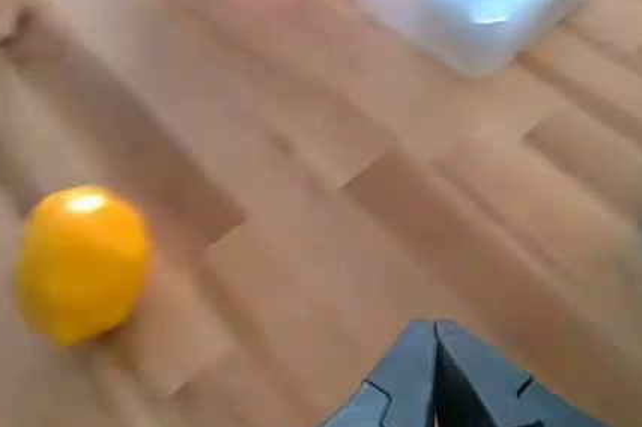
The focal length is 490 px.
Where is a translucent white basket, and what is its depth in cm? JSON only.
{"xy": [472, 23], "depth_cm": 23.7}
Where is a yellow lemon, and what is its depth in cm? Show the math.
Location: (81, 265)
Opposite edges: (68, 344), (97, 187)
Apparent size = √((97 - 68)² + (344 - 187)²) = 160 px
True size ≈ 6.7 cm
Depth = focal length · true size / apparent size = 490 · 6.7 / 160 = 20.5 cm
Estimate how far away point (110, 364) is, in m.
0.22
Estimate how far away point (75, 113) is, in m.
0.28
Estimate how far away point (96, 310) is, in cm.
19.5
